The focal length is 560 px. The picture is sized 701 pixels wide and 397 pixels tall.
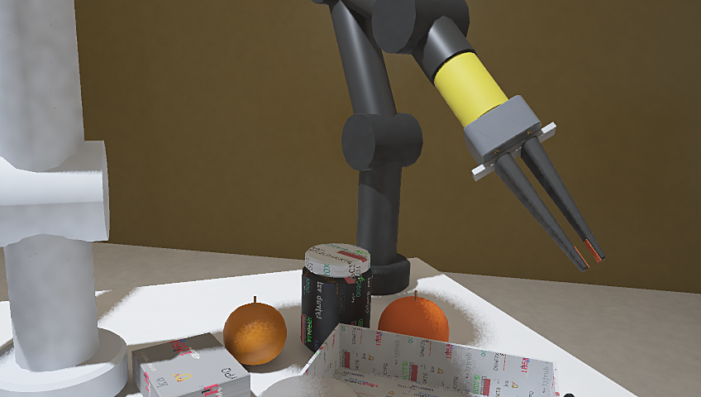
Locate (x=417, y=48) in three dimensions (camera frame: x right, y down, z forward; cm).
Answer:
(6.9, -15.6, 57.9)

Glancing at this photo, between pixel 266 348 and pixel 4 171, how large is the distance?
0.860 feet

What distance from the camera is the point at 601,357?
2532mm

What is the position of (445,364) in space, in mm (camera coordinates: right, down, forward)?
(86, 150, 505)

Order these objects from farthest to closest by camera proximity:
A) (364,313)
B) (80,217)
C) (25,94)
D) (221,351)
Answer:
(364,313) → (221,351) → (80,217) → (25,94)

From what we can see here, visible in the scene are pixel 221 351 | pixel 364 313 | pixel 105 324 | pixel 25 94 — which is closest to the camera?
pixel 25 94

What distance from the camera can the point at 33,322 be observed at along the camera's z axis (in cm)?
44.1

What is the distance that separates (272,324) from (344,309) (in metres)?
0.071

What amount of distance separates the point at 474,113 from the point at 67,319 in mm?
402

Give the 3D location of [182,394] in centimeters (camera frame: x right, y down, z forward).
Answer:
(-13.2, 15.4, 43.8)

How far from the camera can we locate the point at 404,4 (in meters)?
0.566

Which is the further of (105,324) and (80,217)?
(105,324)

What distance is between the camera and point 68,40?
40.9cm

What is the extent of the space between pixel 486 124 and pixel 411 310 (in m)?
0.190

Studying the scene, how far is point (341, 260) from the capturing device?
0.545 m

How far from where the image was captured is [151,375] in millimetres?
462

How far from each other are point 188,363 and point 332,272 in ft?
0.502

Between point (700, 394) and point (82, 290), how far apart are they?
2548 mm

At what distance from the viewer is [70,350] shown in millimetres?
457

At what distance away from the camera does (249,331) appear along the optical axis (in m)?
0.516

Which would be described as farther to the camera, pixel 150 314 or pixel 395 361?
pixel 150 314

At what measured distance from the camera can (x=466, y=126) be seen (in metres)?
0.530

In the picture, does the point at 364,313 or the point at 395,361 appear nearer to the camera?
the point at 395,361
